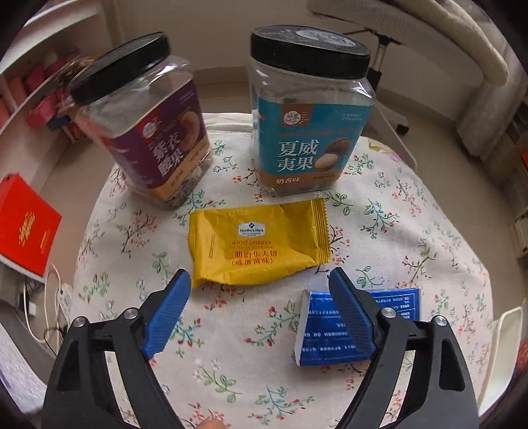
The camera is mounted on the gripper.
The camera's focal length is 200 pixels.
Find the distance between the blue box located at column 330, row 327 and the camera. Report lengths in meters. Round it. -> 0.12 meters
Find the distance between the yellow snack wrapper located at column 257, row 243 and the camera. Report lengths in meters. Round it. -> 0.18 meters
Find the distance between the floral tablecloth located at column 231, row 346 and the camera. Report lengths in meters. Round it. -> 0.15 meters
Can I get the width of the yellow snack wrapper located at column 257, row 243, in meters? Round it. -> 0.07 meters
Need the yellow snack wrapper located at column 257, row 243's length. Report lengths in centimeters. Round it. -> 12 centimeters
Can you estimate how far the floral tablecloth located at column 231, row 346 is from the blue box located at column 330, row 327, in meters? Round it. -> 0.09 meters
